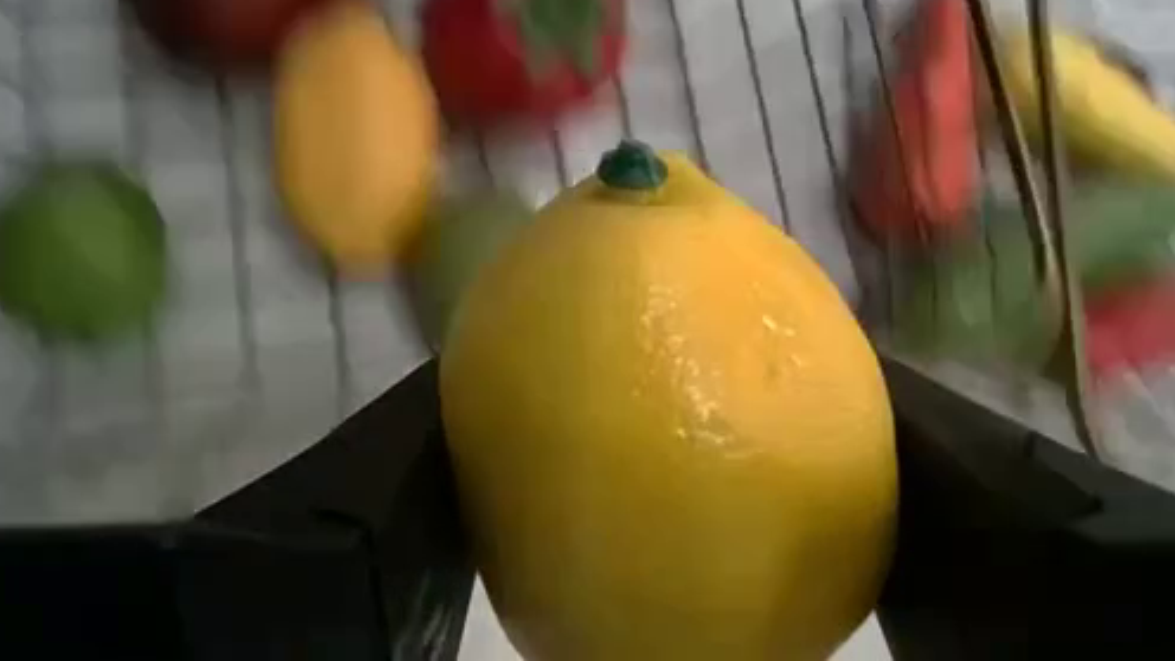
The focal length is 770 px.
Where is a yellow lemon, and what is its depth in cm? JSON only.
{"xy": [662, 411], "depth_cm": 6.8}
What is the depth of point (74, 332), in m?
0.232
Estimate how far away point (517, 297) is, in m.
0.078
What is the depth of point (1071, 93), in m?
0.308
